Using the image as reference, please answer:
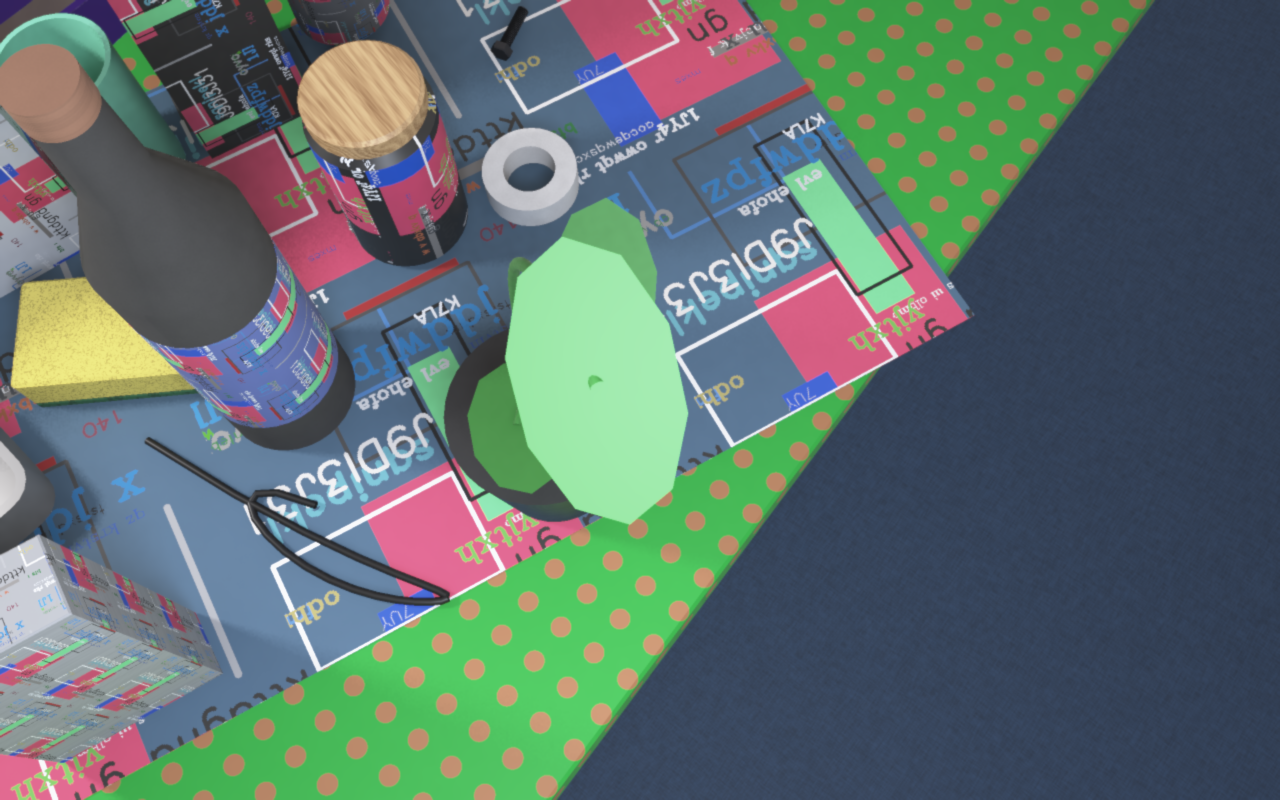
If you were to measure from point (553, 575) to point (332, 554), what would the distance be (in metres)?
0.124

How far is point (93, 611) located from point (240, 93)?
0.350m

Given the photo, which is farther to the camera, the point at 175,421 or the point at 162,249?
the point at 175,421

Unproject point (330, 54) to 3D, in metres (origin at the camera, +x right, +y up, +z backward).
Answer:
(-0.161, 0.180, -0.620)

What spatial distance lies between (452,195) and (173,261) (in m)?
0.219

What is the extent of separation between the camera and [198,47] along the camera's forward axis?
26.44 inches

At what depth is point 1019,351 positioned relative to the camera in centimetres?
160.8

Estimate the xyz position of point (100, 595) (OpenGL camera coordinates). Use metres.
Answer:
(-0.236, -0.086, -0.522)

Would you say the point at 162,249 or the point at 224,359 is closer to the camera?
the point at 162,249

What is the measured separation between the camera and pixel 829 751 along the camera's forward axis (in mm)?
1431

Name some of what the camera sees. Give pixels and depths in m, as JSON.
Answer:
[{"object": "jar", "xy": [384, 151], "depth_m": 0.610}]

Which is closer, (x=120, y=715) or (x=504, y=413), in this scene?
(x=504, y=413)

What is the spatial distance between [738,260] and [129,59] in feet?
1.394

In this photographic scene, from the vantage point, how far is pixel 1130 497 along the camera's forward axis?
5.031 feet

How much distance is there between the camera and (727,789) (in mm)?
1418

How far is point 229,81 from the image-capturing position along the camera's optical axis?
70.6cm

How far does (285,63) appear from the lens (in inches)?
28.25

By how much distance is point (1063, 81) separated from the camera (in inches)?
30.05
